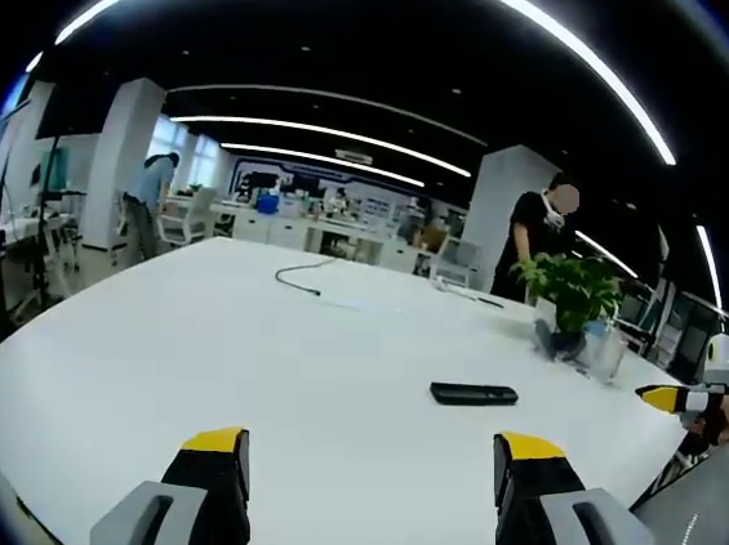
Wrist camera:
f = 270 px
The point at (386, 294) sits 31.8 in from the camera.
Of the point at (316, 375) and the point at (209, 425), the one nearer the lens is the point at (209, 425).
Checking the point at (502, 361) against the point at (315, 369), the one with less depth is the point at (315, 369).
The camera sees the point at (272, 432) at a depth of 8.6 in.
